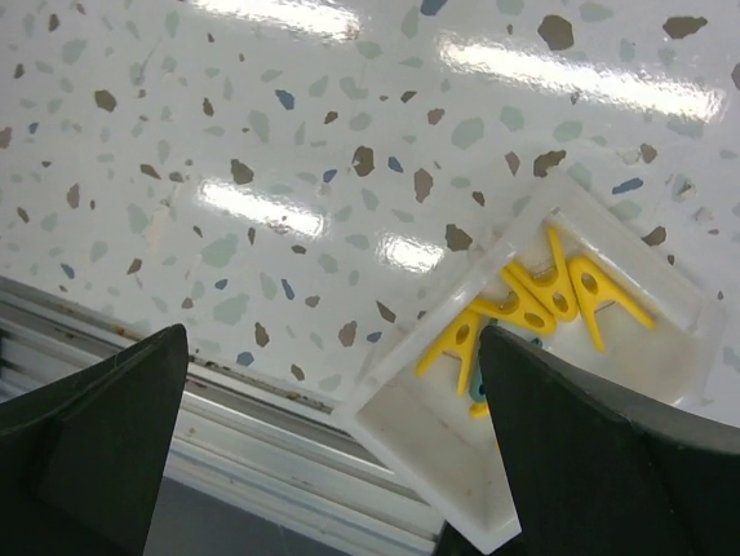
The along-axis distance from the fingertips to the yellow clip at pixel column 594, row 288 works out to 10.3 cm.
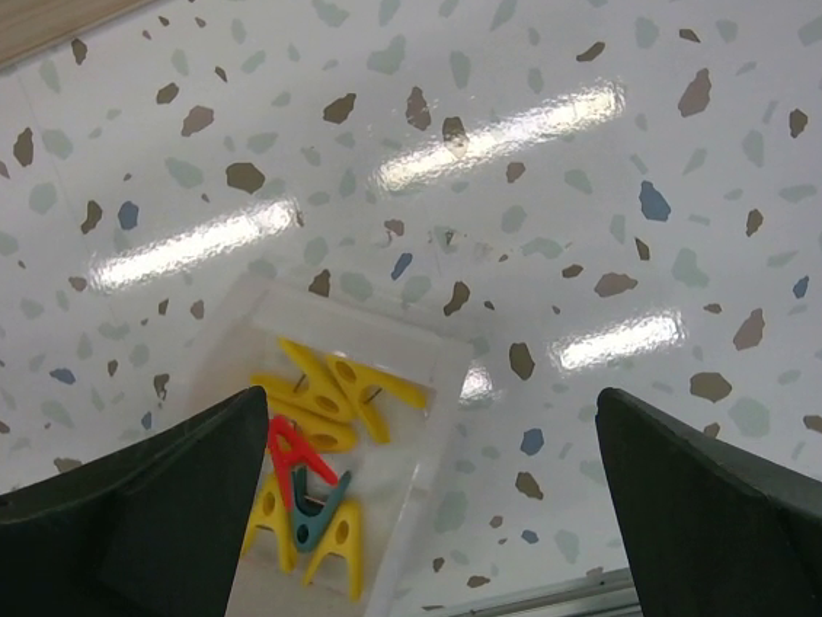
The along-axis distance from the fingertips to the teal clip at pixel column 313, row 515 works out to 4.4 cm.
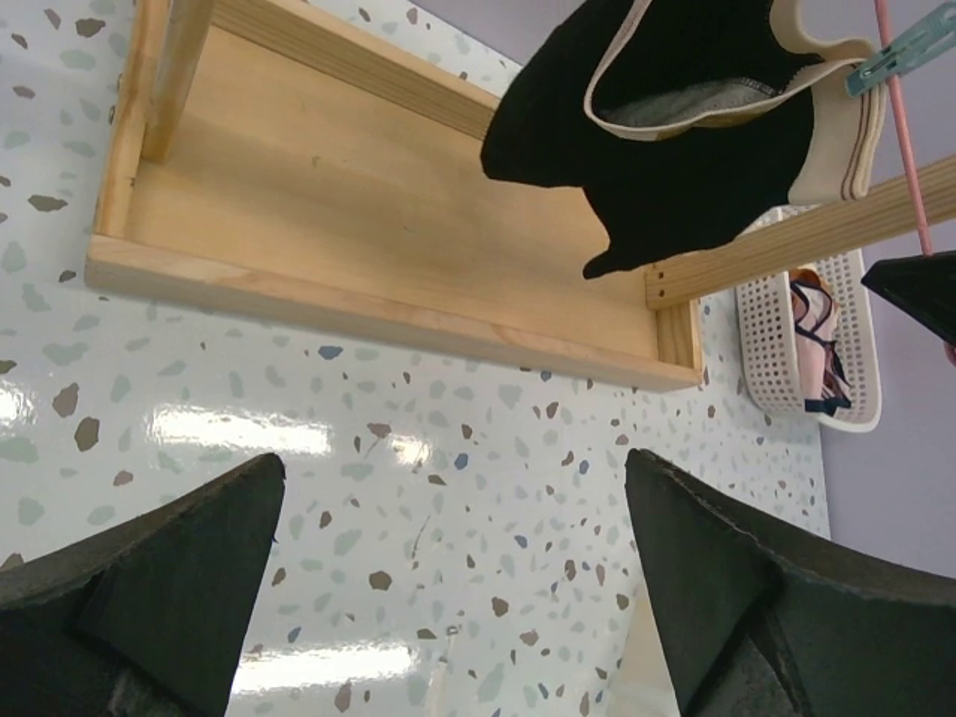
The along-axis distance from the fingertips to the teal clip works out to 19.0 cm.
